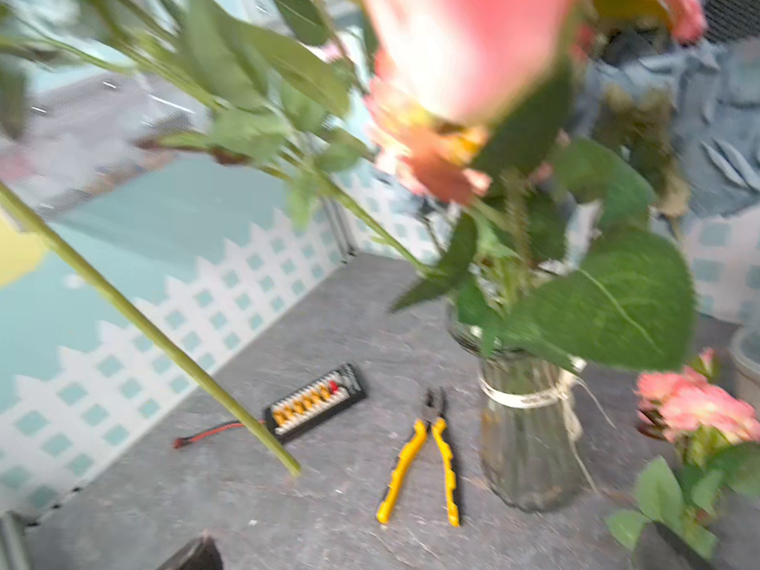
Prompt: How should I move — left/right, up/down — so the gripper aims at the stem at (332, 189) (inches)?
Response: Translate 2.3 in to the left and 1.8 in up.

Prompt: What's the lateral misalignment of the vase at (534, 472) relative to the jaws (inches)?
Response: It's 4.0 in to the right.

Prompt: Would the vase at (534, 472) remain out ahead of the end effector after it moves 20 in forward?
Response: no

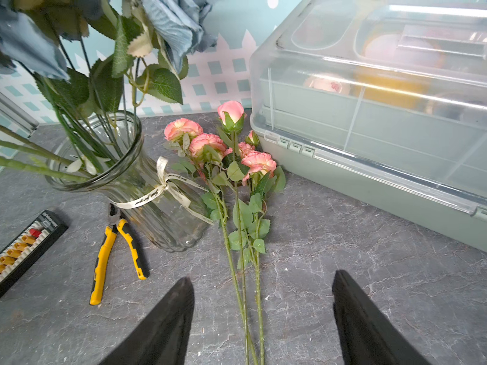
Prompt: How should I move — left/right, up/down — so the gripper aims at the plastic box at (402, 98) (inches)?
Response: Translate 5.6 in to the right and 2.4 in up.

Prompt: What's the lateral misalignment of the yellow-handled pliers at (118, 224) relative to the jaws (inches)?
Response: It's 10.6 in to the left.

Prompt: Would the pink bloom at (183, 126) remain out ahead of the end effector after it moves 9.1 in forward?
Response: yes

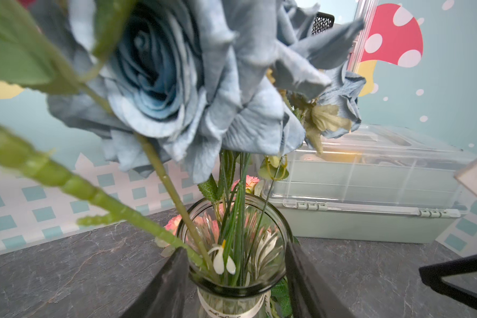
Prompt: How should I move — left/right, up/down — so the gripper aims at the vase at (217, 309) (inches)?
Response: Translate 0.6 in to the left and 3.5 in down.

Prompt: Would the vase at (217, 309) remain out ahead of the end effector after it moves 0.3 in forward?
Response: yes

